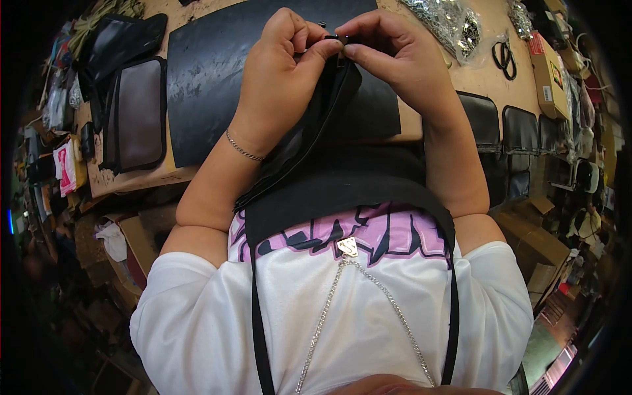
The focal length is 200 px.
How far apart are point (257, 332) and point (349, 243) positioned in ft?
0.380

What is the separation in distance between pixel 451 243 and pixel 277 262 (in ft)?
0.579

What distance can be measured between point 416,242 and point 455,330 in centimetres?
9.6

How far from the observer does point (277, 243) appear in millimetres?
175

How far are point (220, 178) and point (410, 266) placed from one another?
20.8 cm

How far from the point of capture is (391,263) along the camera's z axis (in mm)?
165

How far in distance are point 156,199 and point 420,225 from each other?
1.428 m

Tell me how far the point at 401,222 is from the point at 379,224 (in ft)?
0.073

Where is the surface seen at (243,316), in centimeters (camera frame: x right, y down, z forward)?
(-6.2, 9.7, 13.2)

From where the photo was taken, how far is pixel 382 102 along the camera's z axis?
28.9 cm

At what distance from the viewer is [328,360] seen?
12.2 cm

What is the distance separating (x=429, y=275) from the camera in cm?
16.2

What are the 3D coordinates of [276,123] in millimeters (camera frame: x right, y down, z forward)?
(-38, -62, 164)

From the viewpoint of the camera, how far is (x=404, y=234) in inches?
6.83

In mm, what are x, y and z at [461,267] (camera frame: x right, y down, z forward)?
(150, 77, 168)

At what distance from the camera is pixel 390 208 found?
191 millimetres

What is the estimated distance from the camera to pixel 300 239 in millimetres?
176

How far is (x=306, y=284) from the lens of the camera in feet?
0.495
